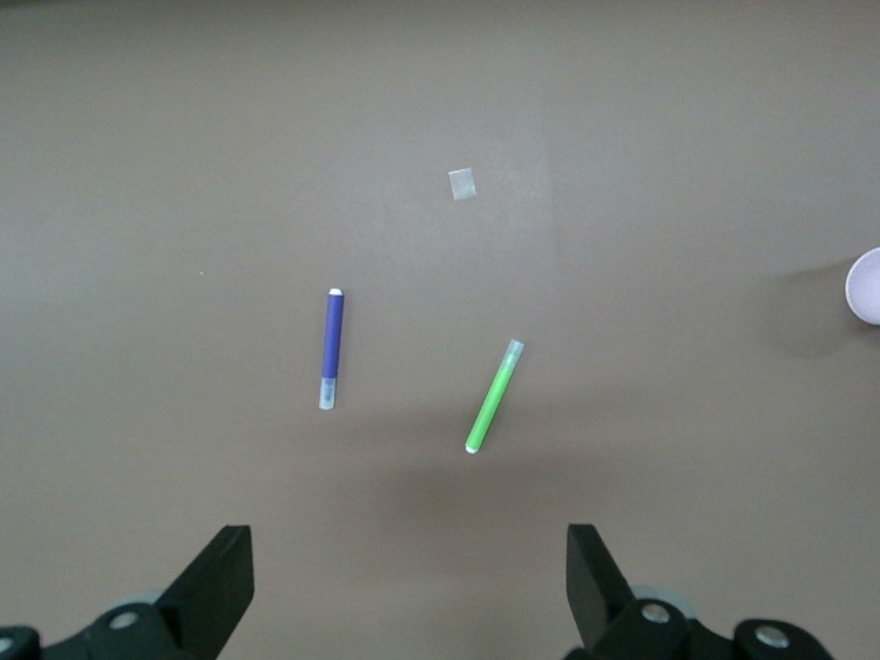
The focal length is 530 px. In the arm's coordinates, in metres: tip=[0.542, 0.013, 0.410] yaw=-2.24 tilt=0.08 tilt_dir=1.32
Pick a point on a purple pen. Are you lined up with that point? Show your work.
Purple pen: at (334, 299)
Where the gripper would land: (462, 346)
Gap right in the image ≈ -0.137 m
Gap up in the image ≈ 0.055 m
Image right, in the arm's axes = (cos(yaw), sin(yaw)) = (cos(-2.24), sin(-2.24)) = (-0.620, -0.784)
Image up, in the arm's axes = (-sin(yaw), cos(yaw)) = (0.784, -0.620)
Move = gap right × image right + gap up × image up = -0.137 × (-0.620, -0.784) + 0.055 × (0.784, -0.620) = (0.128, 0.073) m
New position = tip + move = (0.542, 0.013) + (0.128, 0.073) = (0.670, 0.086) m
Length of the move = √(0.128² + 0.073²) = 0.147 m
Lined up (within 0.02 m)? 0.147 ≥ 0.02, so no
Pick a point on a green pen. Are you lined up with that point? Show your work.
Green pen: at (497, 392)
Where the gripper would land: (462, 346)
Gap right in the image ≈ 0.036 m
Gap up in the image ≈ -0.049 m
Image right, in the arm's axes = (cos(yaw), sin(yaw)) = (cos(-2.24), sin(-2.24)) = (-0.620, -0.784)
Image up, in the arm's axes = (-sin(yaw), cos(yaw)) = (0.784, -0.620)
Move = gap right × image right + gap up × image up = 0.036 × (-0.620, -0.784) + (-0.049) × (0.784, -0.620) = (-0.061, 0.002) m
New position = tip + move = (0.542, 0.013) + (-0.061, 0.002) = (0.481, 0.015) m
Length of the move = √((-0.061)² + 0.002²) = 0.061 m
Lined up (within 0.02 m)? 0.061 ≥ 0.02, so no
